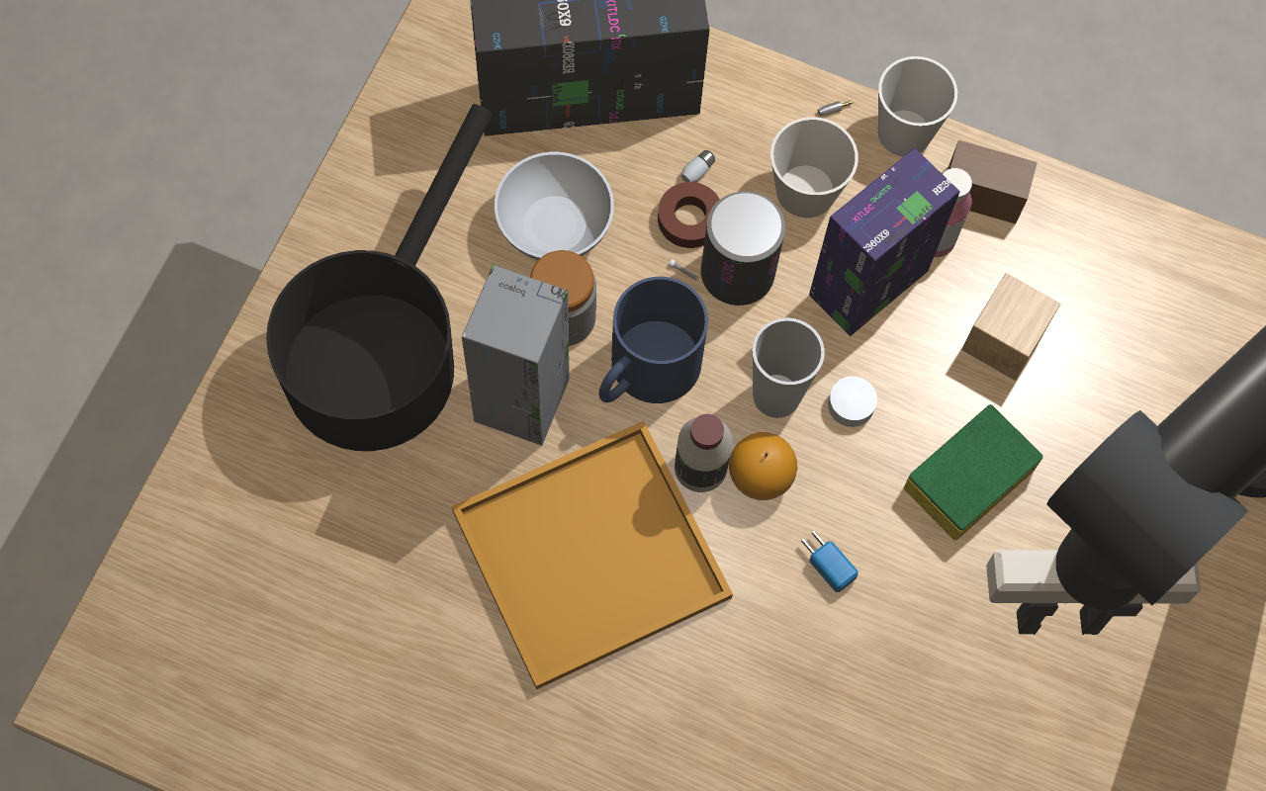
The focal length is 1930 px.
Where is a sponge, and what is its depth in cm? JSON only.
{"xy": [972, 472], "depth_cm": 181.4}
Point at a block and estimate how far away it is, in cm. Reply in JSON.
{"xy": [1010, 326], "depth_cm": 184.3}
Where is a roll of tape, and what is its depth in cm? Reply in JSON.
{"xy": [678, 200], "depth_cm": 193.0}
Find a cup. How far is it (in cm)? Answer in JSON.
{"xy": [785, 362], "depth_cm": 185.6}
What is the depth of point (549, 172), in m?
1.932
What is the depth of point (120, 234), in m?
2.664
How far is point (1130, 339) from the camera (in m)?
1.909
